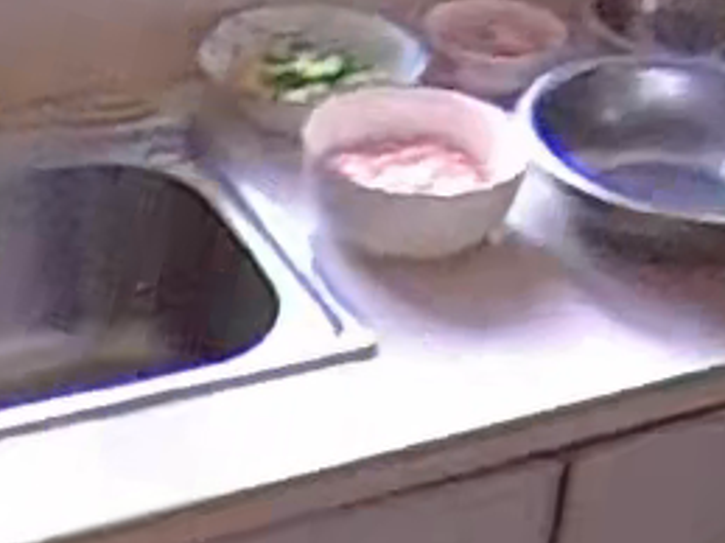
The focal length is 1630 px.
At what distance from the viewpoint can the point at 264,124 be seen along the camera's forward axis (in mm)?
1514

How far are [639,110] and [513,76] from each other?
0.403ft

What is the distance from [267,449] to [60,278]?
34.5cm

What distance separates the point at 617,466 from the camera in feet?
4.656

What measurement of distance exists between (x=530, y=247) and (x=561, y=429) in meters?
0.164

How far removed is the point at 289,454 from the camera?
1.315 metres

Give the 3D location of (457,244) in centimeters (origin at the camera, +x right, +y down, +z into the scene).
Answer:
(7.7, -2.2, 134.0)

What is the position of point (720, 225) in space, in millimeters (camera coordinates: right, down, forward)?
(299, -39, 1402)

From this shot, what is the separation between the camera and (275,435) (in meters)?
1.310

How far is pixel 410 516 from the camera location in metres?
1.410

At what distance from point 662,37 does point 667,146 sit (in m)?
0.166

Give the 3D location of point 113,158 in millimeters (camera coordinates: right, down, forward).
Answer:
(-229, -104, 1489)

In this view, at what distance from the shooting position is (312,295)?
1.353m

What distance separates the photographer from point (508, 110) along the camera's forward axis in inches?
58.04

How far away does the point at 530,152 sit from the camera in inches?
57.44

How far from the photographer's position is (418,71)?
1.526 metres
